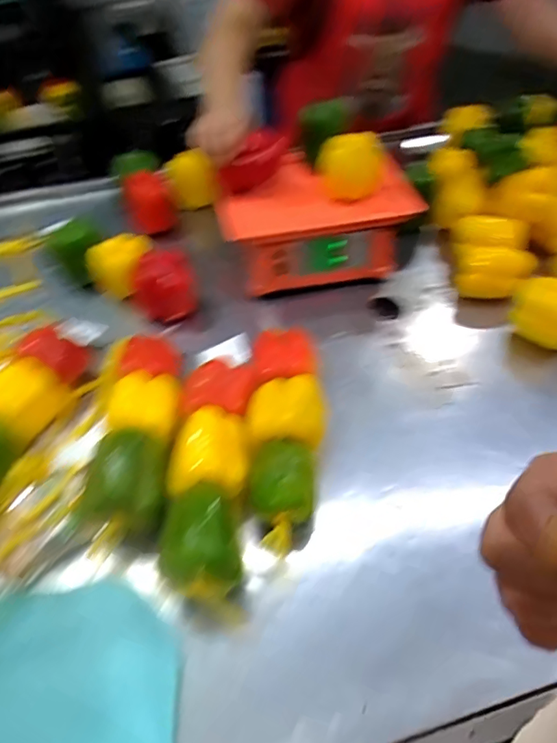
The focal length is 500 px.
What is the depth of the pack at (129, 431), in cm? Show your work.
Edge pixels: (154, 336), (109, 551)
True size ≈ 26.3 cm
Size in the image = sqrt((154 - 109)^2 + (551 - 336)^2) = 220 px
Distance from the camera = focal length * true size / size in the image = 500 * 26.3 / 220 = 59.8 cm
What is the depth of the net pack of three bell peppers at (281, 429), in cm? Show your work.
Edge pixels: (285, 329), (285, 556)
True size ≈ 27.2 cm
Size in the image = 556 - 329 = 227 px
Distance from the camera = focal length * true size / size in the image = 500 * 27.2 / 227 = 59.9 cm
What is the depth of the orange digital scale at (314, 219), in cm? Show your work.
Edge pixels: (222, 234), (427, 204)
True size ≈ 35.1 cm
Size in the image = sqrt((427 - 222)^2 + (234 - 204)^2) = 207 px
Distance from the camera = focal length * true size / size in the image = 500 * 35.1 / 207 = 84.8 cm
